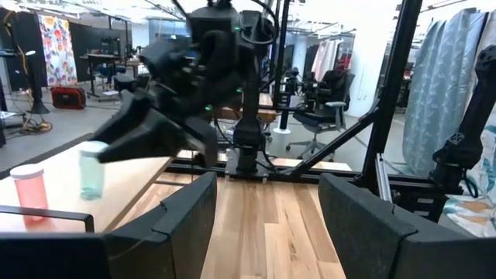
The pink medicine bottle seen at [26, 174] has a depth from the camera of 25.5 centimetres.
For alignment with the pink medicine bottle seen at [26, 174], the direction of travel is left.
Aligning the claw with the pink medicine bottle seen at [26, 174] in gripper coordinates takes 23.9 centimetres left and 6.4 centimetres down.
